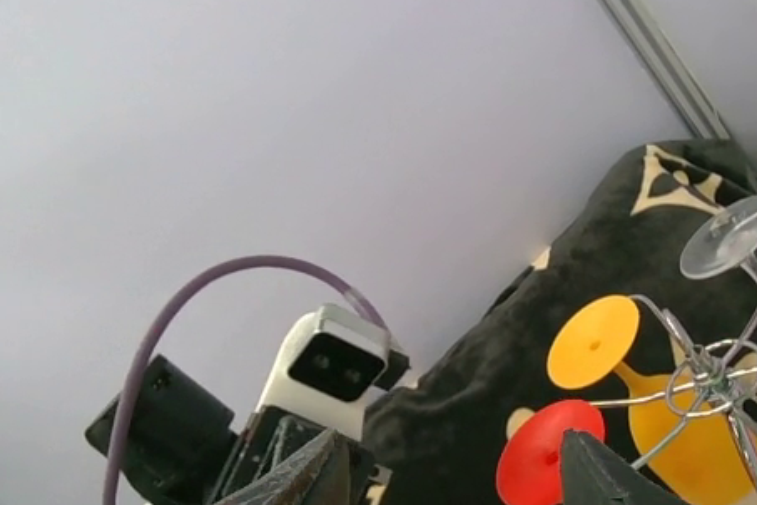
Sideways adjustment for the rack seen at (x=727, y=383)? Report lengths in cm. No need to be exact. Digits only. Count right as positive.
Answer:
14
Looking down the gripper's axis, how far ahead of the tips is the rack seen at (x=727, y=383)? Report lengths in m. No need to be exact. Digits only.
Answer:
0.13
